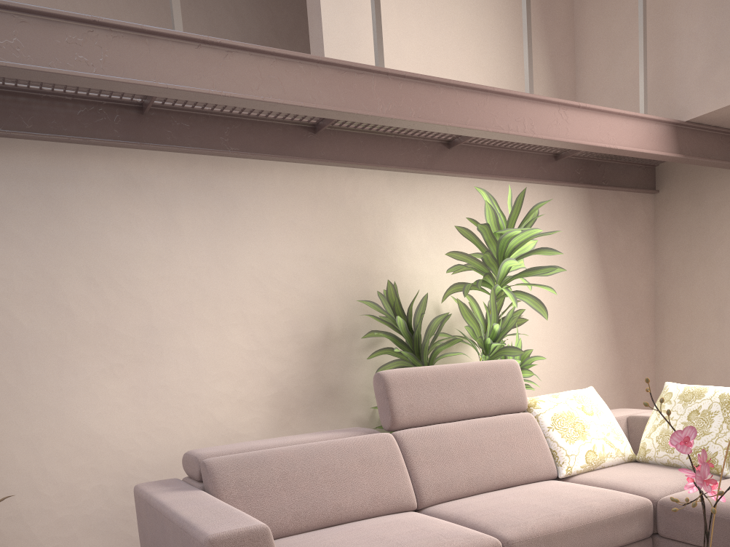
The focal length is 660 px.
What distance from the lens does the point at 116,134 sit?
328 cm

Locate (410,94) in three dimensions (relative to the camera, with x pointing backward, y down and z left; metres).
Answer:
(-3.26, -0.77, -0.21)

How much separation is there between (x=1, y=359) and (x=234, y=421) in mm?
1067

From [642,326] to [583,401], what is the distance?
2.05 metres

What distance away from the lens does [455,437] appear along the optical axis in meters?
2.77

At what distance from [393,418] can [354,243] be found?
1354 mm

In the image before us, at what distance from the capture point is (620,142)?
3931mm

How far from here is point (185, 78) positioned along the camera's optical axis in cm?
275

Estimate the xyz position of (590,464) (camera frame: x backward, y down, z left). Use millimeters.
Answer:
(-2952, 868, -1059)

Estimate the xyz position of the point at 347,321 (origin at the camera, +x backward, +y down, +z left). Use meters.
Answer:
(-3.75, 0.26, 0.10)

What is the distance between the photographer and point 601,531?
7.49 ft

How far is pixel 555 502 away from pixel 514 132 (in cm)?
188

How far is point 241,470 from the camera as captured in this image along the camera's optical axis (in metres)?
2.30

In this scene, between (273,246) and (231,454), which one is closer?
(231,454)

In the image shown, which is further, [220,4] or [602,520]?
[220,4]

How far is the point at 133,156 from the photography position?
10.9 ft

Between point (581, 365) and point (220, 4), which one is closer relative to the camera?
point (581, 365)

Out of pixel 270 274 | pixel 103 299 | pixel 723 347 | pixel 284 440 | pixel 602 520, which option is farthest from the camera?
pixel 723 347

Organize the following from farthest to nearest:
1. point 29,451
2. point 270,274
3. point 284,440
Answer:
point 270,274 > point 29,451 > point 284,440

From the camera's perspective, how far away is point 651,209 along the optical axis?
16.8 ft

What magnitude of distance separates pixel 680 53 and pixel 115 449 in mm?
3856

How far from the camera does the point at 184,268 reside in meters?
3.35

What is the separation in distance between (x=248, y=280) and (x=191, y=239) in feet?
1.09
